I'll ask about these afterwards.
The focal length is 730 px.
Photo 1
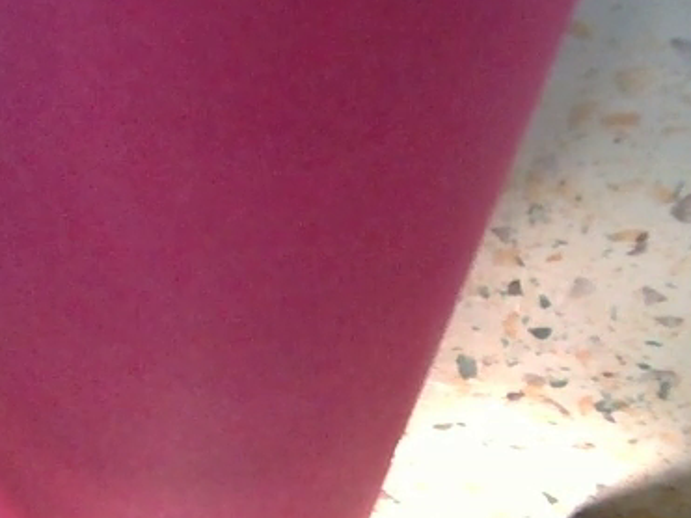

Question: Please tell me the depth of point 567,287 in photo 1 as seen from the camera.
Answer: 7.2 centimeters.

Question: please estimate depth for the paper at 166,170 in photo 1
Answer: 6.8 centimeters.

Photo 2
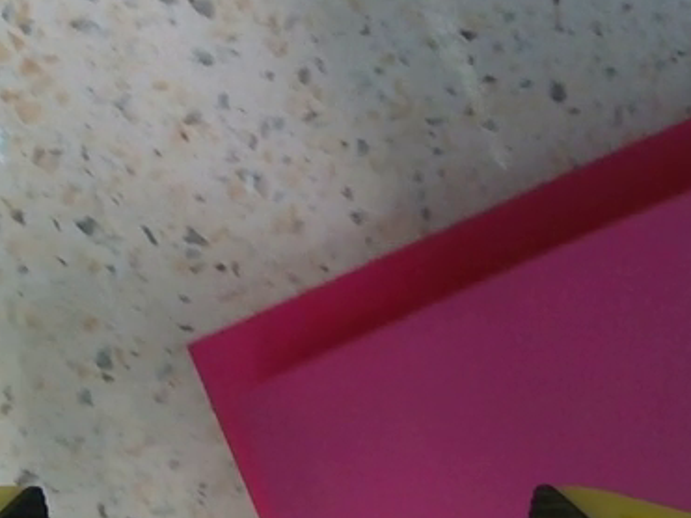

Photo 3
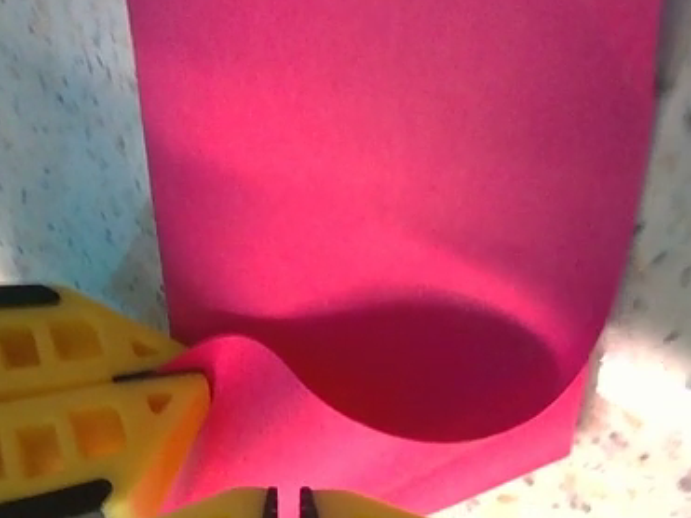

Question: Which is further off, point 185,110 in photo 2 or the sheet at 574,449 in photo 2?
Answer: The sheet at 574,449 in photo 2.

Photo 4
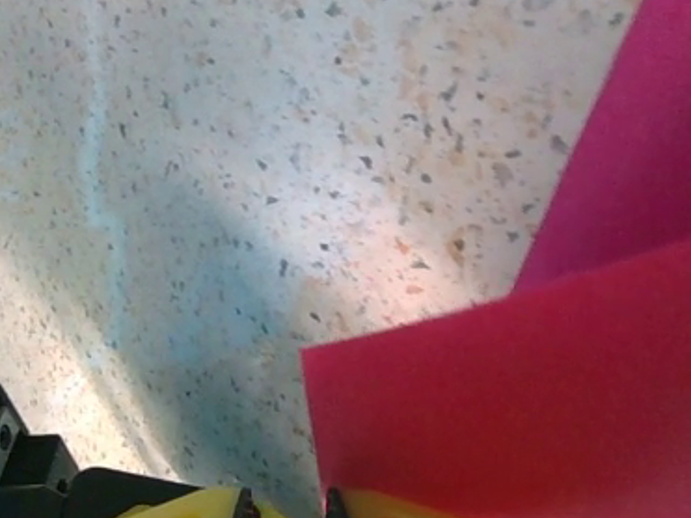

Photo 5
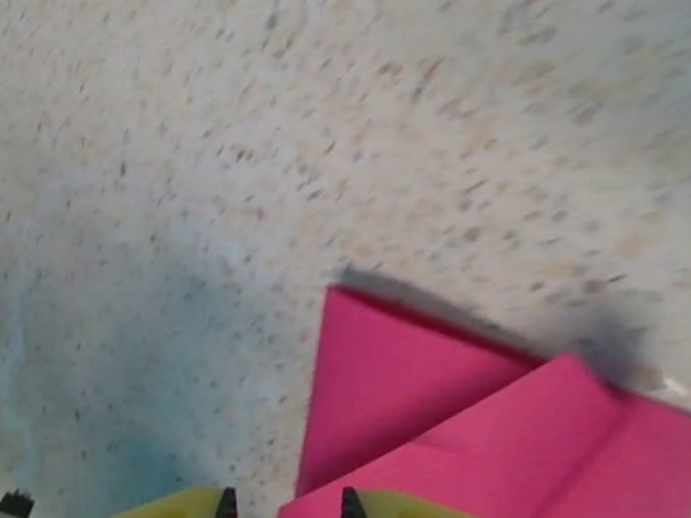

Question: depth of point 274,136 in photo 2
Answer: 12.4 centimeters.

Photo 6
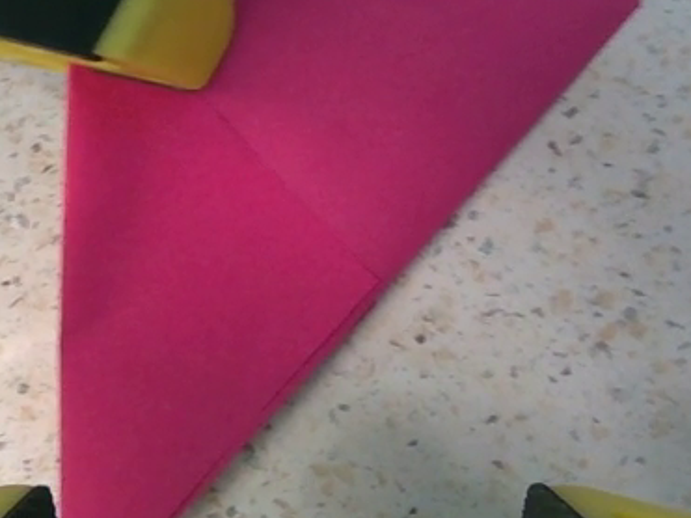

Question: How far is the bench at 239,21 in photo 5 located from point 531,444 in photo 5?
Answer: 14.1 centimeters.

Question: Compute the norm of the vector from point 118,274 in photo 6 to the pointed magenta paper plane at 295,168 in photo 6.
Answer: 4.7 centimeters.

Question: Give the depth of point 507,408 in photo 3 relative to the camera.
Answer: 12.3 centimeters.

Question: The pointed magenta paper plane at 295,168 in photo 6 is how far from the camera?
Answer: 16.7 centimeters.

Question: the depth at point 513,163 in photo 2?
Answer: 14.3 centimeters.

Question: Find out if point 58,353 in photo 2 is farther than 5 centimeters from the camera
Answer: Yes.

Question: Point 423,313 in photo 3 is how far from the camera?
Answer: 13.0 centimeters.

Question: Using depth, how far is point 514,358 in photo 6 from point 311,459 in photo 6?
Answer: 4.8 centimeters.

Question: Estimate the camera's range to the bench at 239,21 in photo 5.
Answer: 21.2 centimeters.

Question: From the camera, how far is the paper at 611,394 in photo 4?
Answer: 8.6 centimeters.

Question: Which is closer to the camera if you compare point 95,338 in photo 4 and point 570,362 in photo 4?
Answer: Point 570,362 in photo 4.

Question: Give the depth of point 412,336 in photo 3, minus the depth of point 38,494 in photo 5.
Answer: -18.3 centimeters.

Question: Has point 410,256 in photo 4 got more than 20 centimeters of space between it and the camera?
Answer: No.

